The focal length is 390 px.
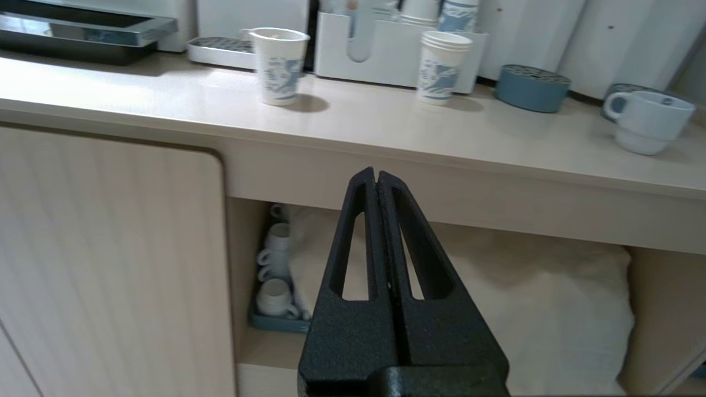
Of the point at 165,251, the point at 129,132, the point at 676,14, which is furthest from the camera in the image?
the point at 676,14

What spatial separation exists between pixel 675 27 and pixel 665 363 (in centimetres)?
61.0

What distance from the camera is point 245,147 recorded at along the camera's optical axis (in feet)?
1.571

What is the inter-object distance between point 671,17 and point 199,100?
77.3cm

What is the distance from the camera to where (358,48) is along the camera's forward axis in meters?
0.639

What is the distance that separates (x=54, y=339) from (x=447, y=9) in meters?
0.899

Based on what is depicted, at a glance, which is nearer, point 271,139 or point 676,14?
point 271,139

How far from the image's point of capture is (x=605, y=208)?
1.703 feet

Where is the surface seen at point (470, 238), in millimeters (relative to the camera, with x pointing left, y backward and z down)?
(-238, -792, 80)

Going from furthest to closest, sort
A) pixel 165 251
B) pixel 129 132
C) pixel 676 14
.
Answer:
pixel 676 14 > pixel 165 251 > pixel 129 132

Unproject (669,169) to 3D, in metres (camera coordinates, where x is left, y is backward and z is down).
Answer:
(-0.433, -0.540, -0.039)

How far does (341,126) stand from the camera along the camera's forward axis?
1.656 ft

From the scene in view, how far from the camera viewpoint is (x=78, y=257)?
0.570 m

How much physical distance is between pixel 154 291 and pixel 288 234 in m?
0.276

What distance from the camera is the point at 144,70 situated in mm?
585

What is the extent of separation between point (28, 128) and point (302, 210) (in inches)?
18.22

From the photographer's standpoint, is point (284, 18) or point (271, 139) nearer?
point (271, 139)

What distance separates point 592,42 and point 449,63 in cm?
33.9

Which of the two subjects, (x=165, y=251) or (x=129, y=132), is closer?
(x=129, y=132)

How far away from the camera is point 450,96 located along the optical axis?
636 mm

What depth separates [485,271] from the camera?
0.749 meters

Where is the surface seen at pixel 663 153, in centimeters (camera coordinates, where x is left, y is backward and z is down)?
(-46.2, -58.6, -6.7)

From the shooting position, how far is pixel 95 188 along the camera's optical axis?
0.502 meters
